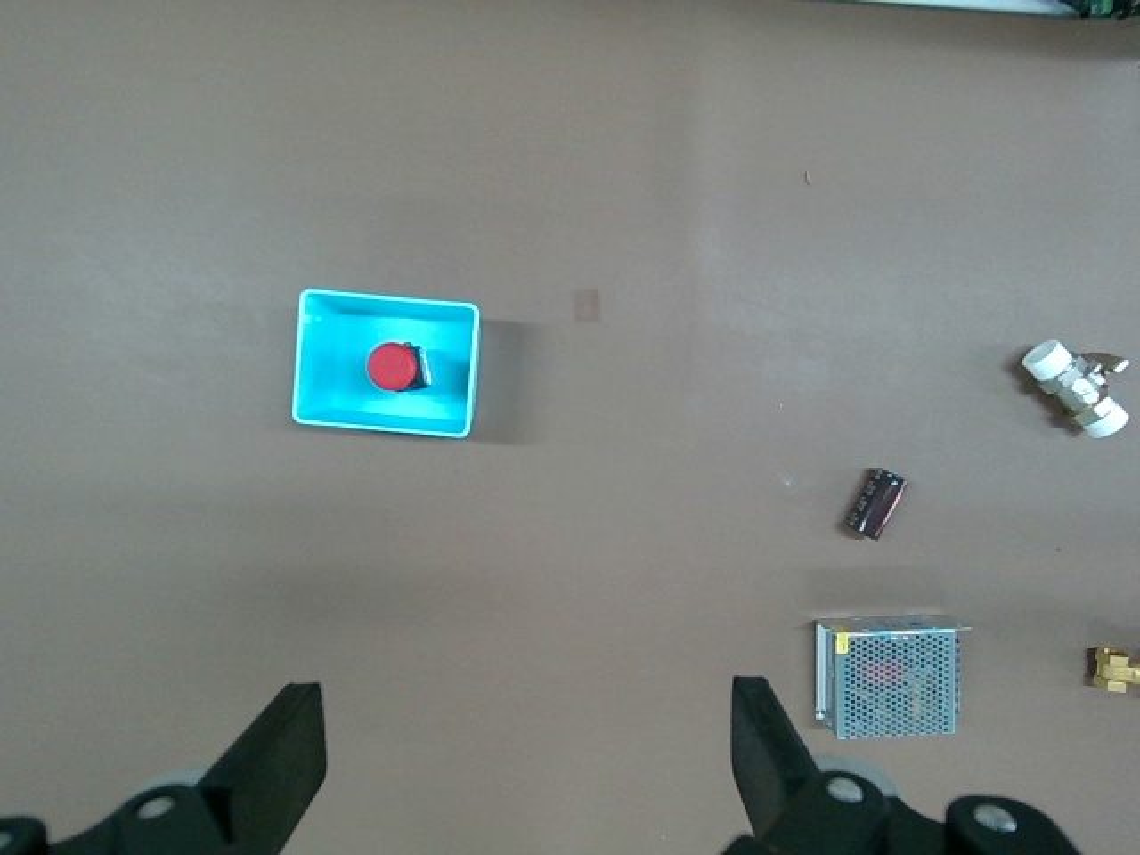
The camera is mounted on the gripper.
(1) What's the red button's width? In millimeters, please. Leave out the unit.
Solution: 39
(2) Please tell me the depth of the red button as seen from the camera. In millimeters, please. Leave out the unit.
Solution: 546
